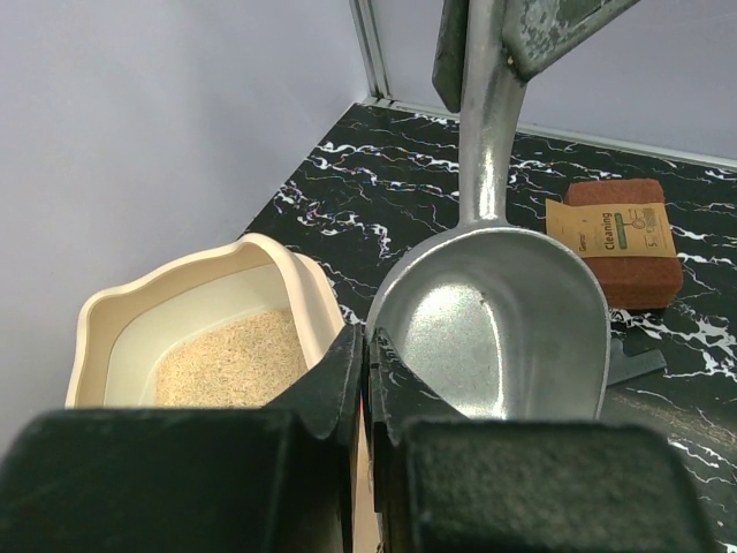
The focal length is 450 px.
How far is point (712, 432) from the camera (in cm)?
41.3
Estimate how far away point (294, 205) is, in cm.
70.8
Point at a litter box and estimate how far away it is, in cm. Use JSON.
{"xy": [134, 322], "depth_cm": 53.2}
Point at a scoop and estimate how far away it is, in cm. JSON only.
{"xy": [492, 311], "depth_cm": 16.8}
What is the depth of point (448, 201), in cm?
64.2
